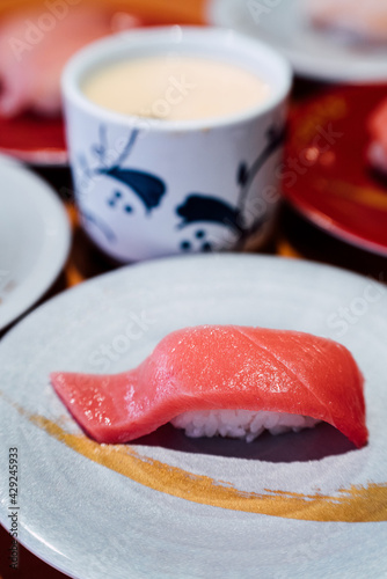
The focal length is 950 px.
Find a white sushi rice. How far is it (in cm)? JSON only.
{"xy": [240, 423], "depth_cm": 28.2}
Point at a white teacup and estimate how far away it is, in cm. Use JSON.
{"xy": [176, 156], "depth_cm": 31.5}
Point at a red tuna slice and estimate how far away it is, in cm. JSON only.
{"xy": [220, 381], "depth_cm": 27.1}
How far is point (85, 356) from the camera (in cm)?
29.8
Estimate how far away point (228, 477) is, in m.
0.268
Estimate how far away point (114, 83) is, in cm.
35.4
